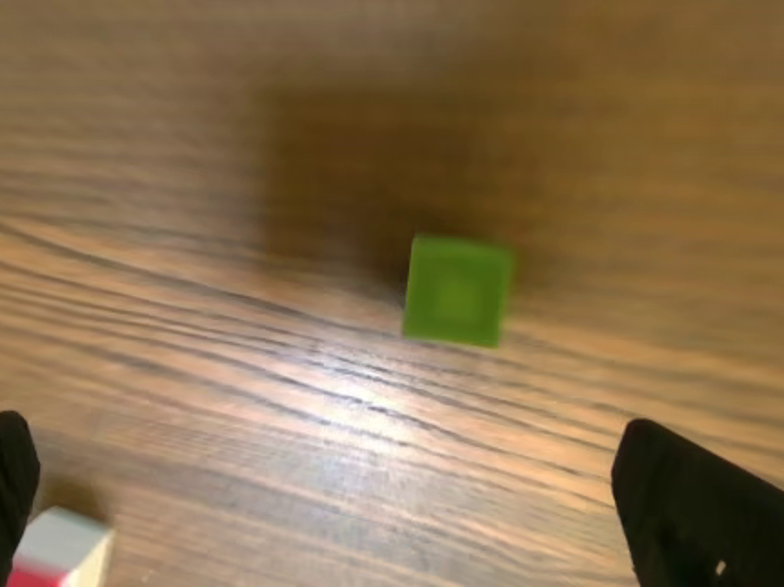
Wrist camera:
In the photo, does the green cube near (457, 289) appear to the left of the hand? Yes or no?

No

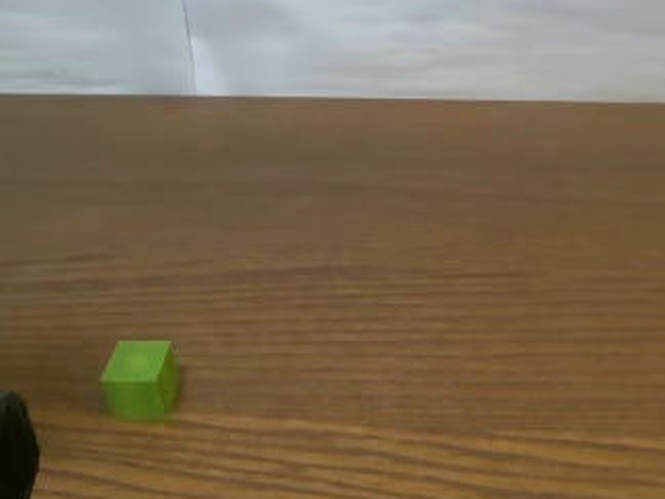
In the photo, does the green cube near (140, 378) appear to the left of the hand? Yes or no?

Yes

